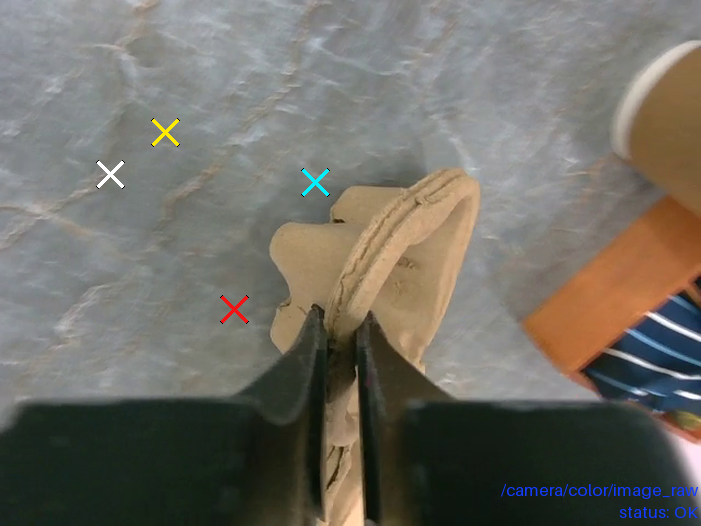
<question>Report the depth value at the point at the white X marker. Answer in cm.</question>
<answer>Approximately 16.2 centimeters.</answer>
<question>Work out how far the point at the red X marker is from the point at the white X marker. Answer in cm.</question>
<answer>Around 8.8 centimeters, point to point.</answer>
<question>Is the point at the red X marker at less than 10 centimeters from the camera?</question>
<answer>No</answer>
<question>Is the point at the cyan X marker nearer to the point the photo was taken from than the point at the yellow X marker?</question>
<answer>No</answer>
